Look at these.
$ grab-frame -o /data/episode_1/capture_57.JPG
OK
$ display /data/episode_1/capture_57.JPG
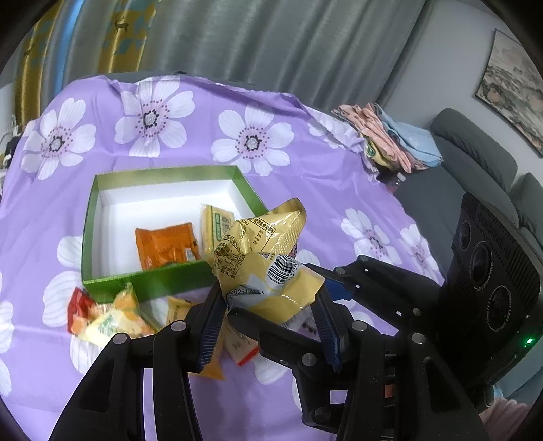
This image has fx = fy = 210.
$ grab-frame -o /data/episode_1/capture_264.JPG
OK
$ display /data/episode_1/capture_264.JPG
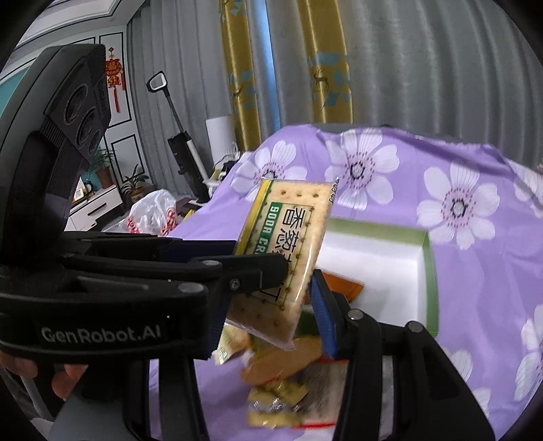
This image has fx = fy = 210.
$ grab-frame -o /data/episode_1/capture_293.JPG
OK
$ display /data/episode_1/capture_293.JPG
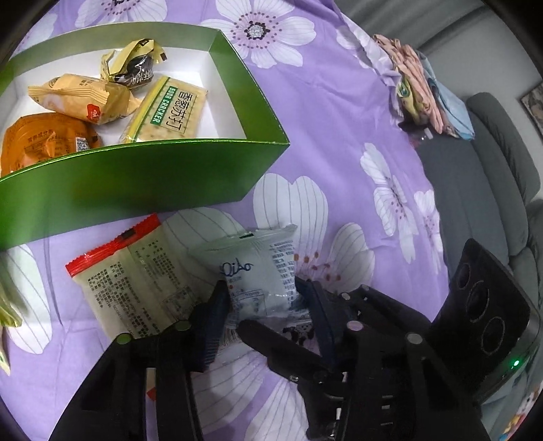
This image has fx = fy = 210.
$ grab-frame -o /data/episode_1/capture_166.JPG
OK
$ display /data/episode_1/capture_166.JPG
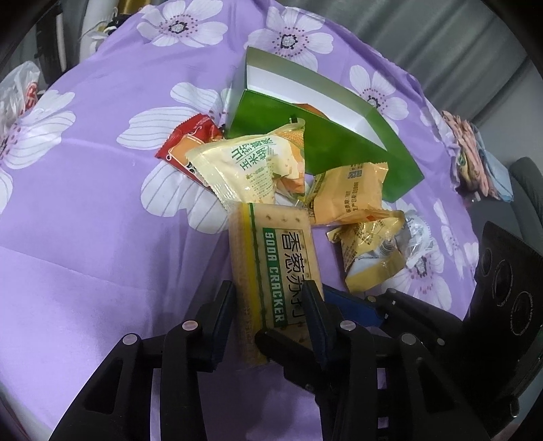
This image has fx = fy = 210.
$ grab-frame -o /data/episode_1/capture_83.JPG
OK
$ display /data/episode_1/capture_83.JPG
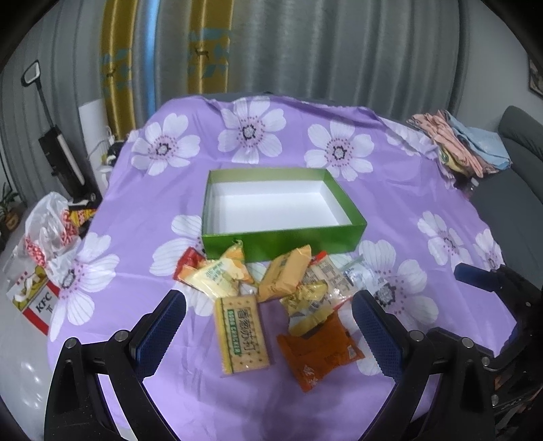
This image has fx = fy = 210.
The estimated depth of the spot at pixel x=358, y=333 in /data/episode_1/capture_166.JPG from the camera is seven centimetres.
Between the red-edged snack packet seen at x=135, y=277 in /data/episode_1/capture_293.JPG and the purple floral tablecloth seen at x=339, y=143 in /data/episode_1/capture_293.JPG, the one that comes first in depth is the red-edged snack packet.
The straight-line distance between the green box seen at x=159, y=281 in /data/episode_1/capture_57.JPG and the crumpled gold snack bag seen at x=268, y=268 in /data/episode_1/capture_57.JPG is sixteen centimetres.
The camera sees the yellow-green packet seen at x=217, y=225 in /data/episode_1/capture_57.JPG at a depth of thirty-three centimetres.
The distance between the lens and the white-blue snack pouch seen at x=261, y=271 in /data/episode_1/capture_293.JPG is ten centimetres.
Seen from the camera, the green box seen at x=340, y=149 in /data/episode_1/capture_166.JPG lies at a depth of nineteen centimetres.
